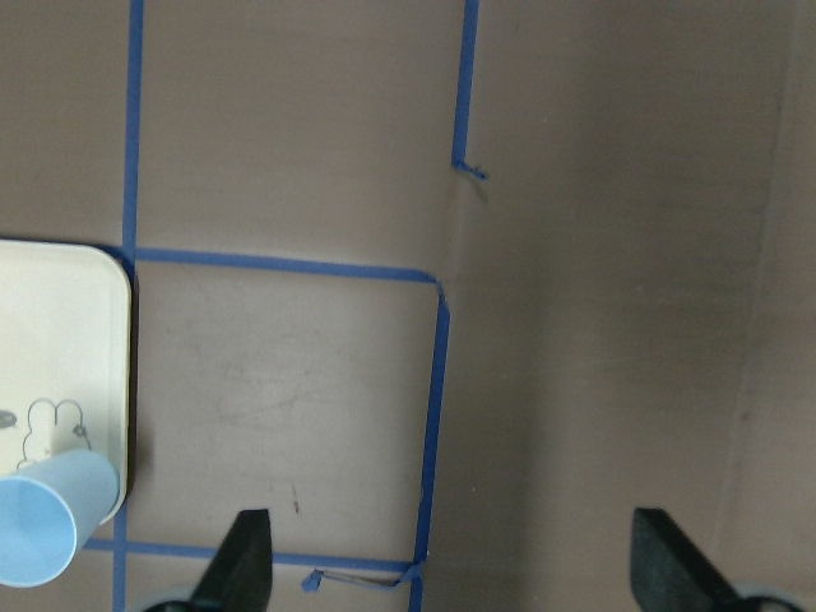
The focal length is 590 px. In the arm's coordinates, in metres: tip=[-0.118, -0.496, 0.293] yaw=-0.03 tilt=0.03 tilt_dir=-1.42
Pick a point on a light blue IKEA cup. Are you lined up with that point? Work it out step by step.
Light blue IKEA cup: pixel (55, 500)
Spot straight below the gripper: (425, 330)
Offset right in the picture ≈ -0.275 m
Offset up in the picture ≈ -0.117 m
Picture right, in the arm's axes = (cos(yaw), sin(yaw)) = (cos(-0.03), sin(-0.03)) = (1.000, -0.030)
Picture up, in the arm's axes = (-sin(yaw), cos(yaw)) = (0.030, 1.000)
Move = offset right * picture right + offset up * picture up = -0.275 * (1.000, -0.030) + (-0.117) * (0.030, 1.000) = (-0.279, -0.109) m
Goal = tip + move = (-0.118, -0.496) + (-0.279, -0.109) = (-0.397, -0.605) m
Distance to move = sqrt((-0.279)^2 + (-0.109)^2) = 0.300 m
Lined up (within 0.02 m)? 0.300 >= 0.02, so no
